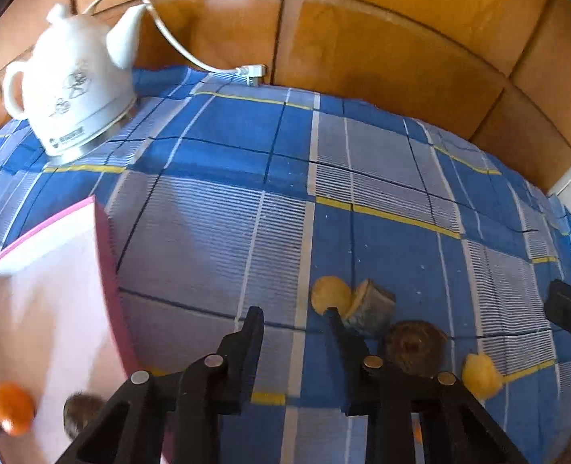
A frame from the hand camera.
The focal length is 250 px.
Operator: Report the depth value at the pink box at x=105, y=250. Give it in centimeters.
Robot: 13.7cm
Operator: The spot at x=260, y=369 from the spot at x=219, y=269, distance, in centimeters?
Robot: 7.1cm
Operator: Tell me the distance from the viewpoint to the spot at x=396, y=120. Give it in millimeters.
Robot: 316mm
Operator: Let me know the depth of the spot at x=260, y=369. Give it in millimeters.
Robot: 132mm
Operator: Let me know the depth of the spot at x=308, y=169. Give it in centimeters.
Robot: 22.9cm
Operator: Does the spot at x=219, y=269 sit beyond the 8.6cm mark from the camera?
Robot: yes
